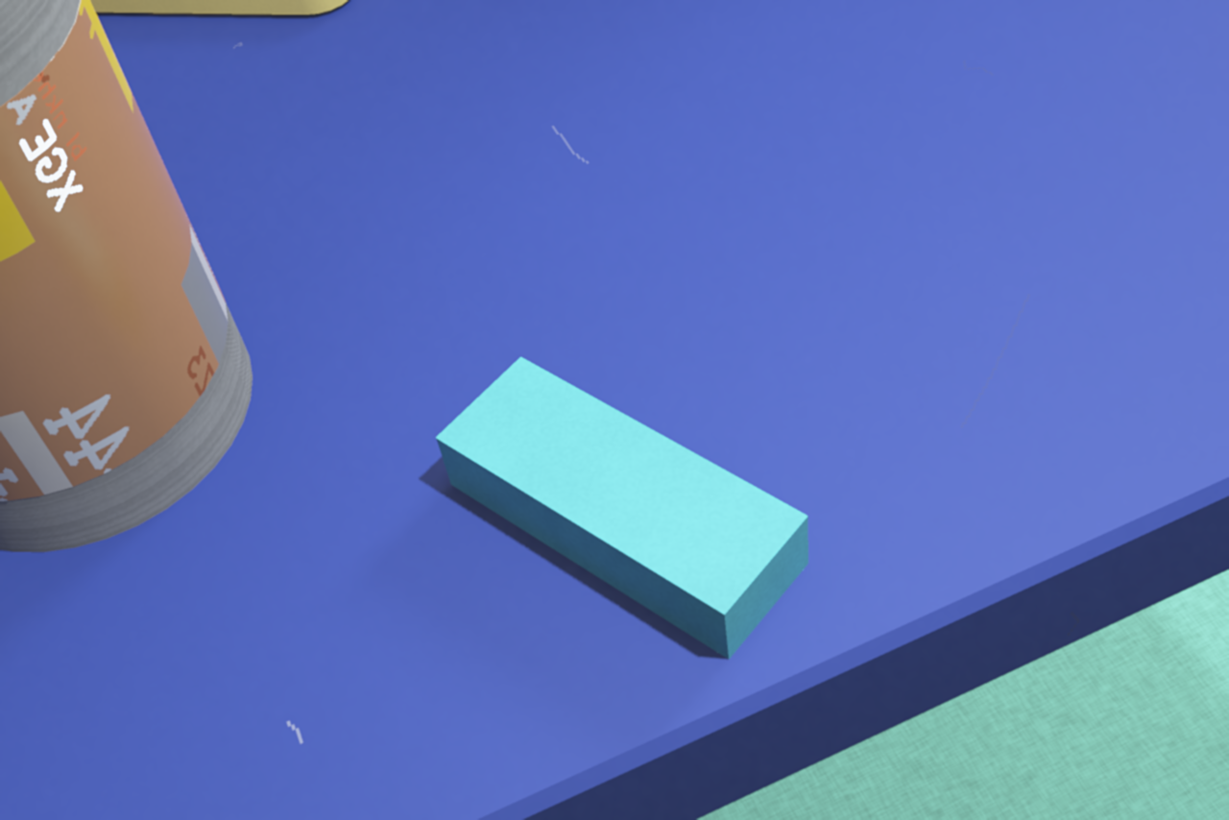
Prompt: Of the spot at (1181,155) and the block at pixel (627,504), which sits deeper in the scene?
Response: The spot at (1181,155)

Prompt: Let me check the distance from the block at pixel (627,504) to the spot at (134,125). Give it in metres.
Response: 0.096 metres

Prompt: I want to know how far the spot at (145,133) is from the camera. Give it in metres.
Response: 0.229 metres

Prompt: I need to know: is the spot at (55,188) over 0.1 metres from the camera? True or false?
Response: True

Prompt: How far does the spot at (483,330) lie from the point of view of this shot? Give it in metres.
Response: 0.272 metres

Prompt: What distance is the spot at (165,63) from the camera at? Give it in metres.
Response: 0.339 metres

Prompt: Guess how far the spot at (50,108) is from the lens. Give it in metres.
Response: 0.200 metres

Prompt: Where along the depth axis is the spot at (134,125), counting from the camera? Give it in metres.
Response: 0.223 metres

